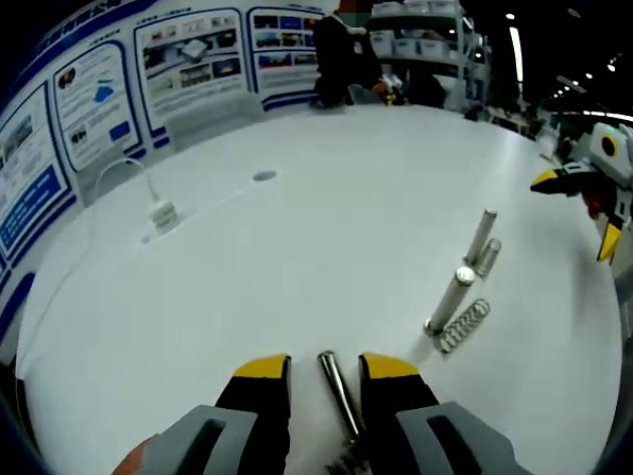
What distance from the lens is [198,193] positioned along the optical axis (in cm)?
34.1

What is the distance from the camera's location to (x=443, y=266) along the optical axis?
0.578 feet

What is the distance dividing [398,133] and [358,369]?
602 mm

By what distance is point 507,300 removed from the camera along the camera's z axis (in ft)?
0.447

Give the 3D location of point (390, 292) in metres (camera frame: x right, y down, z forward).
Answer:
(0.056, 0.042, 0.162)

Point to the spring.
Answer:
(347,461)

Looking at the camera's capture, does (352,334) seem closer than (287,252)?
Yes

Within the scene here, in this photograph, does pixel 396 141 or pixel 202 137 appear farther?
pixel 202 137

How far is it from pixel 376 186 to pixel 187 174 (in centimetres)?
40.8

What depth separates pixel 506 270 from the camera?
0.160 m

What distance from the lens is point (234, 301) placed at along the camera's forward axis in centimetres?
16.8

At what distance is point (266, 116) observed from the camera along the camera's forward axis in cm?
89.7

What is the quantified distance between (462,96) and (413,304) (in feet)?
8.340

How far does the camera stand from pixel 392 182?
30.3 cm

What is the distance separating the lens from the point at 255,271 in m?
0.192

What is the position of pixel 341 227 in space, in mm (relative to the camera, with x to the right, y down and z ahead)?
(25, -10, 230)

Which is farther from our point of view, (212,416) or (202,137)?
(202,137)

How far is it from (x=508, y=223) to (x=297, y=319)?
28.1cm
